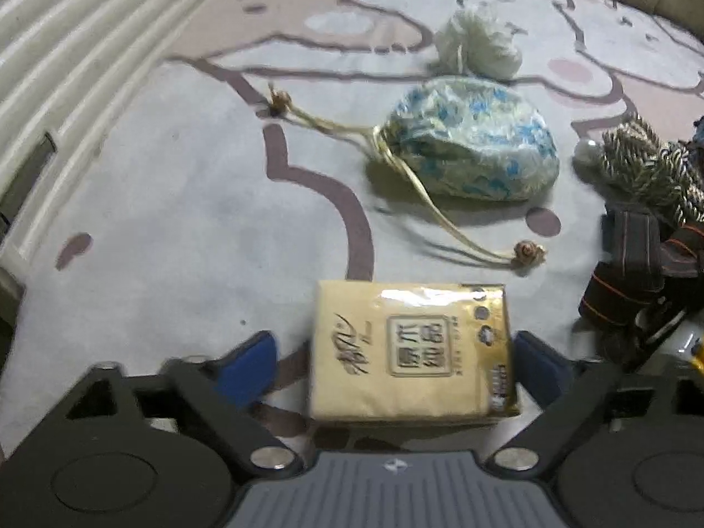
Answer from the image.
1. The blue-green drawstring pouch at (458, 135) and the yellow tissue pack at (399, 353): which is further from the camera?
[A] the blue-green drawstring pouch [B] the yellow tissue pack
[A] the blue-green drawstring pouch
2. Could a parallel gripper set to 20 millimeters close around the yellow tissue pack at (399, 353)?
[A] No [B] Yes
[A] No
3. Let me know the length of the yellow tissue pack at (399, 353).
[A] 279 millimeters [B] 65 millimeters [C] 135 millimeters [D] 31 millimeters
[B] 65 millimeters
